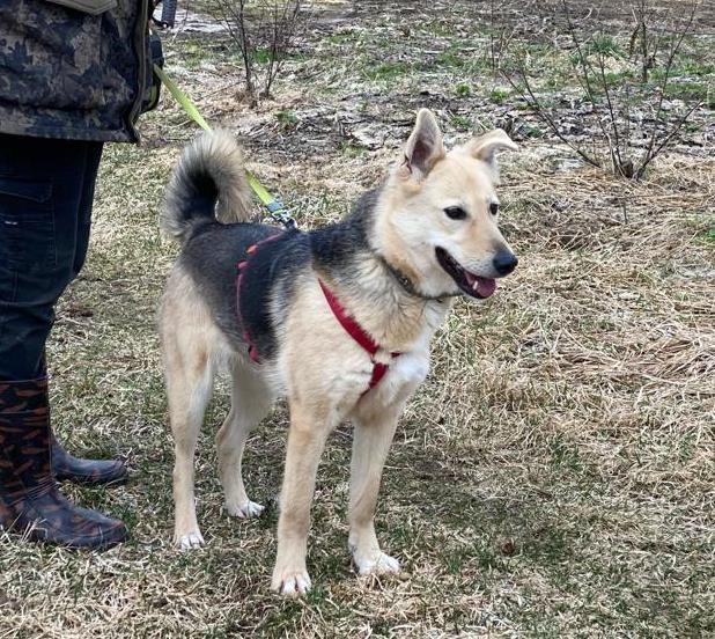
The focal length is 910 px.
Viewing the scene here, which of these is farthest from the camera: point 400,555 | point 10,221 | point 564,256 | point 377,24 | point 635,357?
point 377,24

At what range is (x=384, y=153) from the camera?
22.8ft

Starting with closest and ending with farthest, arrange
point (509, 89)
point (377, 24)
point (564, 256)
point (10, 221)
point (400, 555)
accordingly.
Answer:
point (10, 221)
point (400, 555)
point (564, 256)
point (509, 89)
point (377, 24)

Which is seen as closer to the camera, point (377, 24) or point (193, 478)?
point (193, 478)

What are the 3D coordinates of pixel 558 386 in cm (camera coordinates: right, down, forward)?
(93, 31, 423)

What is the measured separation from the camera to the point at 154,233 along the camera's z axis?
611cm

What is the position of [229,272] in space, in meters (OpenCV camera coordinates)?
(-0.44, -0.16, 3.16)

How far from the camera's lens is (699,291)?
493cm

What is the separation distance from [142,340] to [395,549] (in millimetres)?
2088

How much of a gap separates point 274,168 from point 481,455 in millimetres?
3730

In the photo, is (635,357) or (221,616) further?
(635,357)

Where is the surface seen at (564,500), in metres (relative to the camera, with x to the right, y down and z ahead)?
(0.81, 0.71, 3.55)

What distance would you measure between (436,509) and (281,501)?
2.61ft

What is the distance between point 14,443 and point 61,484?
0.57 metres

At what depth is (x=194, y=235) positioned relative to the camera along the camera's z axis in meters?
3.40

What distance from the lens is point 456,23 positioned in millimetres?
11875

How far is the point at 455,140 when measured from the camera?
271 inches

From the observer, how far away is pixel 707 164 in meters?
6.52

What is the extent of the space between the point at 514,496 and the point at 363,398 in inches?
40.7

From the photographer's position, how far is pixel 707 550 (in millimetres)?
3219

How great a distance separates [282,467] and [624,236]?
9.30 ft

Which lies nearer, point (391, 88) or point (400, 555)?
point (400, 555)

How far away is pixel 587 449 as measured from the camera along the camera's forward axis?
12.7 ft
